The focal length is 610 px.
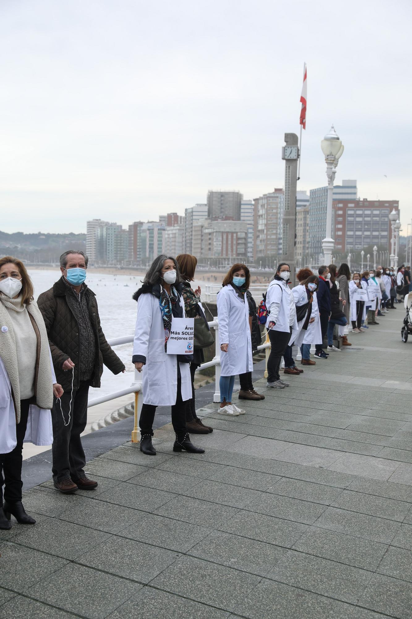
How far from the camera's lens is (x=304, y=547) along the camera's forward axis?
3486 millimetres

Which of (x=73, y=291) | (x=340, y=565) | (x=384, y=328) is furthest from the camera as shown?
(x=384, y=328)

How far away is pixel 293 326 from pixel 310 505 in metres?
4.60

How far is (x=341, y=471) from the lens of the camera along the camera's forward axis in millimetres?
4852

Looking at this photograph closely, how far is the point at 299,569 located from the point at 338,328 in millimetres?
10003

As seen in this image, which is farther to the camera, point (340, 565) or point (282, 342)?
point (282, 342)

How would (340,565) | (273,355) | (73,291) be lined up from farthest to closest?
(273,355) → (73,291) → (340,565)

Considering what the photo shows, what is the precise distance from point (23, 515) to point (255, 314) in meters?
4.20

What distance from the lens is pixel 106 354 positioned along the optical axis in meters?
4.49

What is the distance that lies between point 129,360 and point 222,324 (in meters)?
17.7

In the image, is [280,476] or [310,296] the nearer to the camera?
[280,476]

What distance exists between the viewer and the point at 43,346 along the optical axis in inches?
148

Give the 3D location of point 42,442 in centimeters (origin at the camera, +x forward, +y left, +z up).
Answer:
(379, 101, -82)

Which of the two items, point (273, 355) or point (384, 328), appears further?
point (384, 328)

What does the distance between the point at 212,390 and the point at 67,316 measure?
446 centimetres

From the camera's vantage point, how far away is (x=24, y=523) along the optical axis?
3.74 metres

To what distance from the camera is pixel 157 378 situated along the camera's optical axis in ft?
16.6

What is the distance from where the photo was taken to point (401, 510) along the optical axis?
4.09 meters

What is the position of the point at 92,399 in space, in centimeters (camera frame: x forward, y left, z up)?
(488, 90, -71)

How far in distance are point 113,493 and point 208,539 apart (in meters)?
0.96

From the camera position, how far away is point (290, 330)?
8586mm

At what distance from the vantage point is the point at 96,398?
5.12 meters

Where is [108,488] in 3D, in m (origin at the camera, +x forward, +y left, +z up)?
(4.36, 0.69, -1.27)
